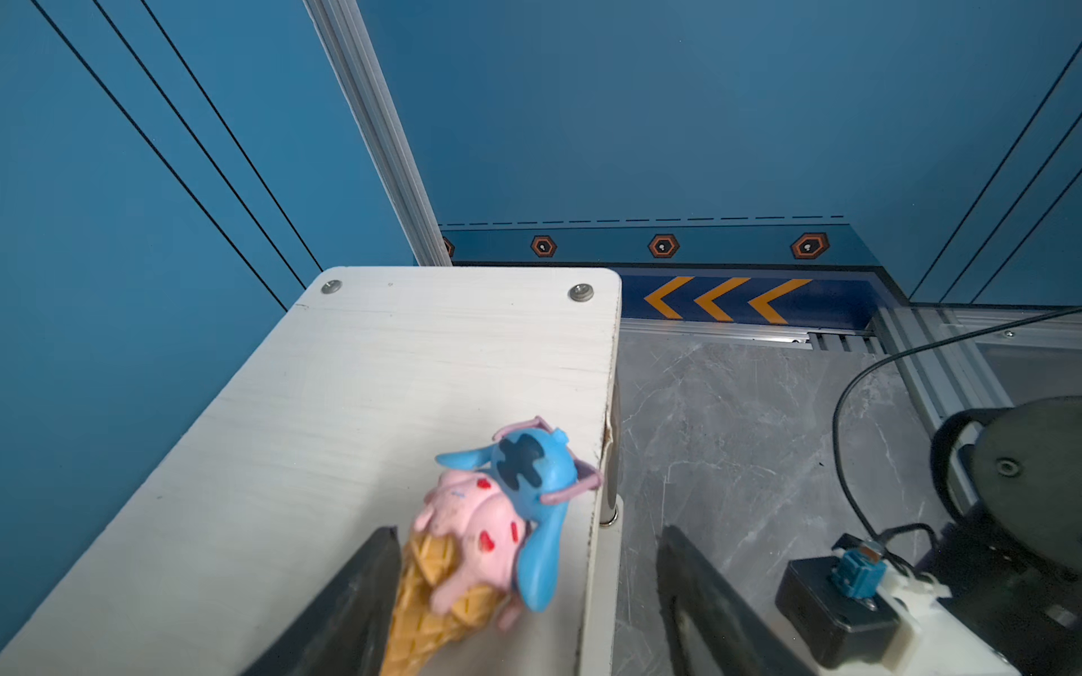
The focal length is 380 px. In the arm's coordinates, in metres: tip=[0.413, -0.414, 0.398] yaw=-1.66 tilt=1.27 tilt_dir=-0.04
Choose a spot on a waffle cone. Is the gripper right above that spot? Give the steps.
Waffle cone: pixel (422, 632)
Going straight down, the gripper lands at: (548, 581)
Gap right in the image ≈ -0.023 m
Gap up in the image ≈ -0.017 m
Image right, in the arm's axes = (cos(yaw), sin(yaw)) = (cos(-1.66), sin(-1.66)) = (-0.089, -0.996)
Image up, in the arm's axes = (-sin(yaw), cos(yaw)) = (0.996, -0.089)
Move = gap right · image right + gap up · image up = -0.023 · (-0.089, -0.996) + (-0.017) · (0.996, -0.089) = (-0.015, 0.024) m
New position = tip + move = (0.413, -0.414) + (-0.015, 0.024) = (0.398, -0.390) m
Distance to move = √((-0.015)² + 0.024²) = 0.028 m
Lined up (within 0.02 m)? 0.028 ≥ 0.02, so no
